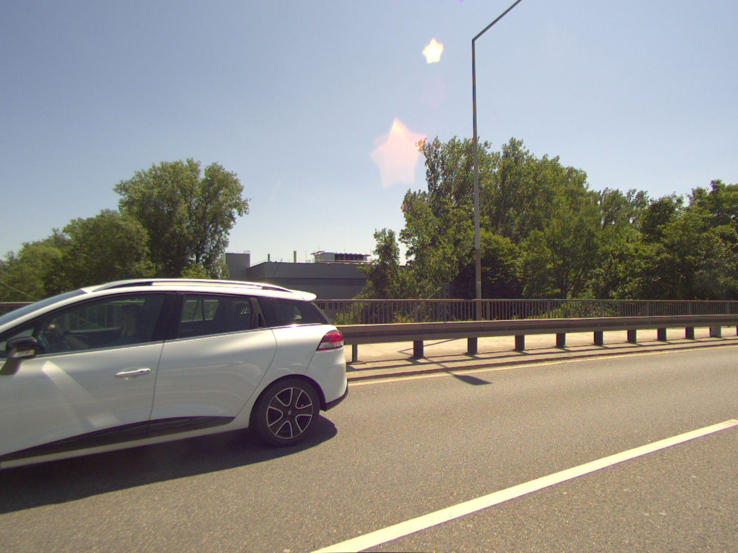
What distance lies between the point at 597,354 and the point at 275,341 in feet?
25.8

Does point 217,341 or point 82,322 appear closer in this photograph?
point 82,322

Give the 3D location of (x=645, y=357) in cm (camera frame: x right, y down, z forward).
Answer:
(574, 161, 925)

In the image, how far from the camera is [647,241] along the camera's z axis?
3329cm

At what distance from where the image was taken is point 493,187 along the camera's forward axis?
6141 cm

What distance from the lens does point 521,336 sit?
1156cm

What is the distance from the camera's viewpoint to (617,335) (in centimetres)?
1217

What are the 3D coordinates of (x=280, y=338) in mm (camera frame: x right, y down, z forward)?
(-803, 543, 4152)

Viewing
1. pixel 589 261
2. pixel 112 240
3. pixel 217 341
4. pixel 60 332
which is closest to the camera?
pixel 60 332

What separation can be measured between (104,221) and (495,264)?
60302 mm

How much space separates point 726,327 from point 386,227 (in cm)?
3248

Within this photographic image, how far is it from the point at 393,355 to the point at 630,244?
1165 inches

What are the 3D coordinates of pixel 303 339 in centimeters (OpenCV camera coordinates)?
(-60, 57, 422)

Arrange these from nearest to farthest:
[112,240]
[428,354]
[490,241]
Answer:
[428,354]
[490,241]
[112,240]

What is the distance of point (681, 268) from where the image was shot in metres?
32.2

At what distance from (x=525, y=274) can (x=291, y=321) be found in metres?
50.9

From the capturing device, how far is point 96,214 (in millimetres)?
74054

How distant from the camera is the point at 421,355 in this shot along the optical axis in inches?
327

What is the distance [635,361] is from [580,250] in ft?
128

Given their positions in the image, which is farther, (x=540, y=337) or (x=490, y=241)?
(x=490, y=241)

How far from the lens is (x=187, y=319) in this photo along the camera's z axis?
4116mm

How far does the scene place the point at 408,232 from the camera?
140ft

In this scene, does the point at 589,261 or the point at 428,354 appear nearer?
the point at 428,354
